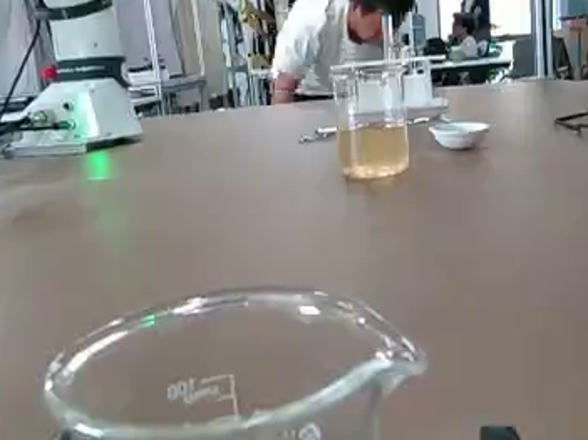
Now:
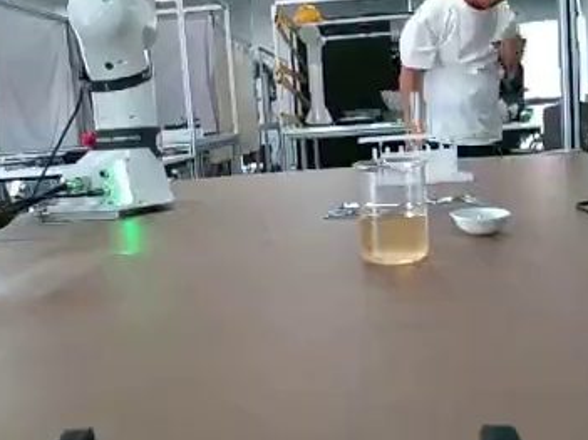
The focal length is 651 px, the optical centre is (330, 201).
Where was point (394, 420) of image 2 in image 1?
[387, 307]
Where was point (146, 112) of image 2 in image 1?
[109, 41]
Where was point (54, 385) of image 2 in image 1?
[28, 295]
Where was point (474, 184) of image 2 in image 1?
[449, 109]
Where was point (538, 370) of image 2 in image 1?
[530, 258]
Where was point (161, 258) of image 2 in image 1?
[133, 183]
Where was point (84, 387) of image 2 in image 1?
[60, 295]
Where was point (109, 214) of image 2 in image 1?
[76, 148]
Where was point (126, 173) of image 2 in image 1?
[91, 105]
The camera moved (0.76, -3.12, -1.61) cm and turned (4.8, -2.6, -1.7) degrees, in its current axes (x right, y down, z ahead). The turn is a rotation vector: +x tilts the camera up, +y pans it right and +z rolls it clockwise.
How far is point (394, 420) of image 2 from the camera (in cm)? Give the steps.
In image 1: (387, 307)
Lens distortion: small
With the camera's turn undone = (387, 307) rotated by (-4.8, 2.6, 1.7) degrees = (414, 367)
Parallax in y = 367 − 420 = -53 px
Pixels from centre = 367 − 201 = 166 px
Depth = (focal length × move down − pixels from centre × move ahead) ÷ parallax = (651 × (-3.12) − 166 × (-1.61)) ÷ (-53) = (-2031.12 − (-267.26)) ÷ (-53) = -1763.86 ÷ (-53) = 33.3 cm
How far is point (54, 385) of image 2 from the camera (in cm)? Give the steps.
In image 1: (28, 295)
Lens distortion: small
With the camera's turn undone = (28, 295) rotated by (-4.8, 2.6, 1.7) degrees = (56, 340)
Parallax in y = 340 − 385 = -45 px
Pixels from centre = 340 − 201 = 139 px
Depth = (focal length × move down − pixels from centre × move ahead) ÷ parallax = (651 × (-3.12) − 139 × (-1.61)) ÷ (-45) = (-2031.12 − (-223.79)) ÷ (-45) = -1807.33 ÷ (-45) = 40.2 cm
